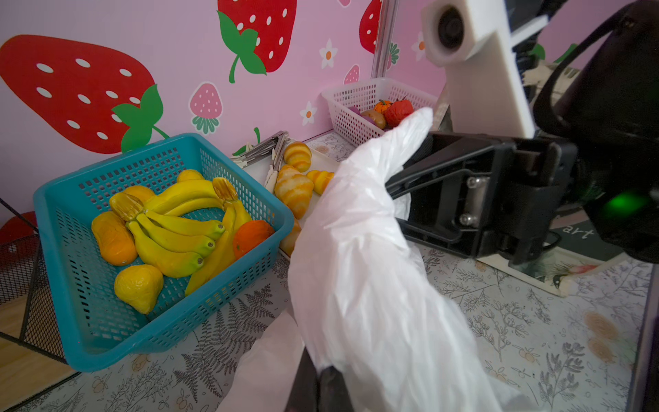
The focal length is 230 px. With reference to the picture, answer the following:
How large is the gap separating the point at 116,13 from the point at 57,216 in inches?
11.87

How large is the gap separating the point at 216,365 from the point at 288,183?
0.31 meters

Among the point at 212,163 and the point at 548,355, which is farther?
the point at 212,163

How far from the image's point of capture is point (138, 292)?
31.6 centimetres

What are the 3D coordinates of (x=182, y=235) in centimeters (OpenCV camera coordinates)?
(-23.5, 3.1, 39.4)

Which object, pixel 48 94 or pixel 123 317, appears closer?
pixel 123 317

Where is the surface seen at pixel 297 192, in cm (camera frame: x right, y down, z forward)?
(-4.5, -4.4, 46.7)

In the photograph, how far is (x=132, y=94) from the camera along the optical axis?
411 mm

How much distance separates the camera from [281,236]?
308 millimetres

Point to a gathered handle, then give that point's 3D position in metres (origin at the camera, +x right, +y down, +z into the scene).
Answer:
(356, 250), at (0.012, 0.011, 0.076)

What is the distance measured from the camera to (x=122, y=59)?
38.0 cm

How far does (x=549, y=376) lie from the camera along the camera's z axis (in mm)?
296

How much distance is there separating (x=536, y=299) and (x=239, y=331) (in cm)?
46.1

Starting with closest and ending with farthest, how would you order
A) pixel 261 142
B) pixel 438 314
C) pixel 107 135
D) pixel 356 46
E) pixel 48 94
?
pixel 438 314
pixel 48 94
pixel 107 135
pixel 261 142
pixel 356 46

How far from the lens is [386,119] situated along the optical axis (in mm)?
659

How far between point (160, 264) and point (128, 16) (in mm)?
367

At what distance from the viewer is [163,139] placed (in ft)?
1.53

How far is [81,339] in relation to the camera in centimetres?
22.0
